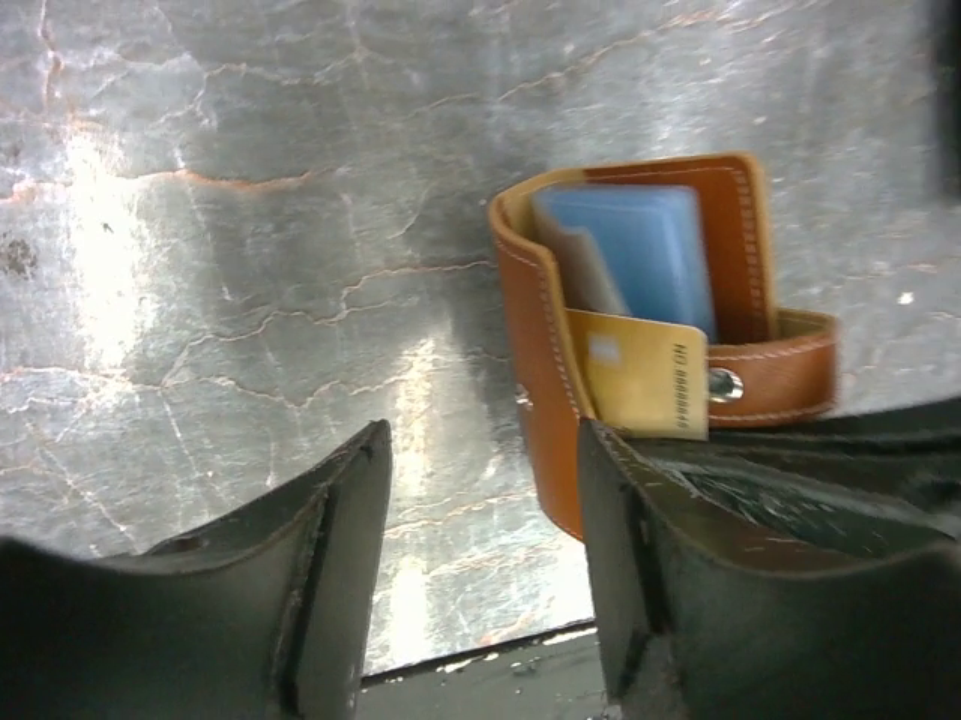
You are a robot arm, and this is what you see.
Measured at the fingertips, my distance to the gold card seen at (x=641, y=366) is 45 mm.
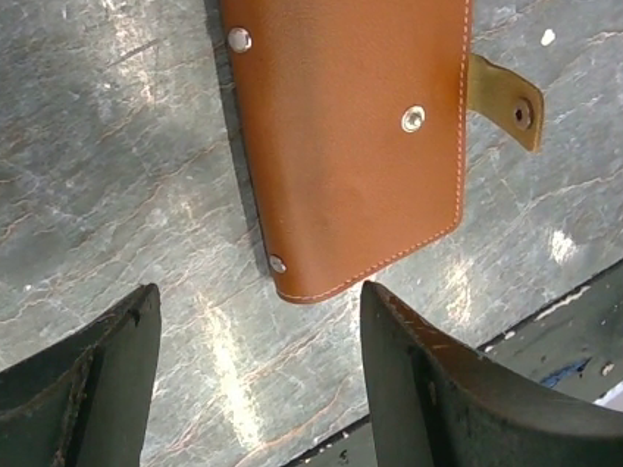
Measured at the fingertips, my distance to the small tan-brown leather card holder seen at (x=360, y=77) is 71 mm.
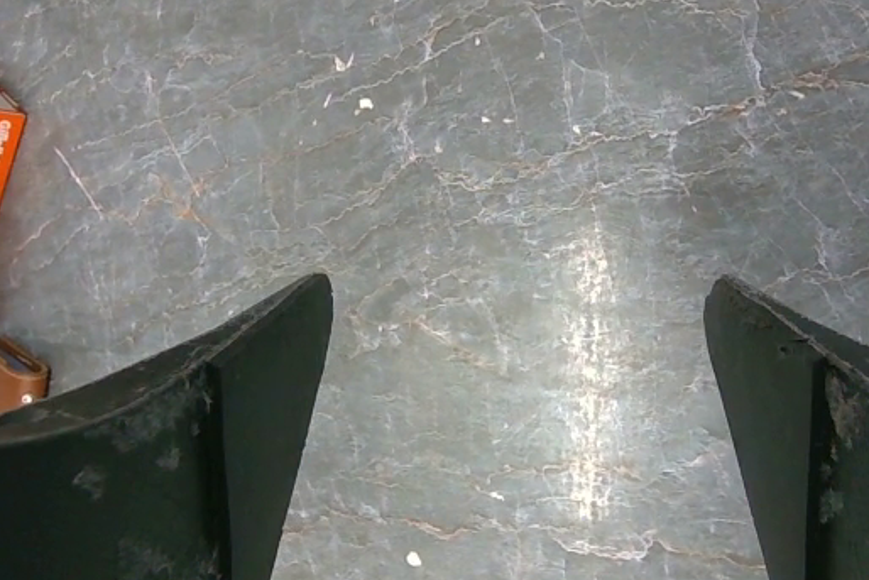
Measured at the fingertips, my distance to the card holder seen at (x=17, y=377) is 410 mm.
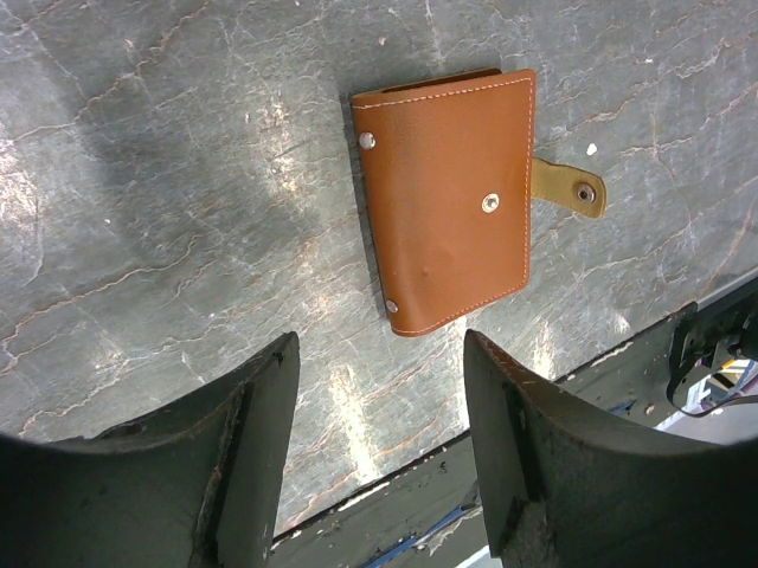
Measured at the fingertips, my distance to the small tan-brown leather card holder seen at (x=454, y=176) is 83 mm.
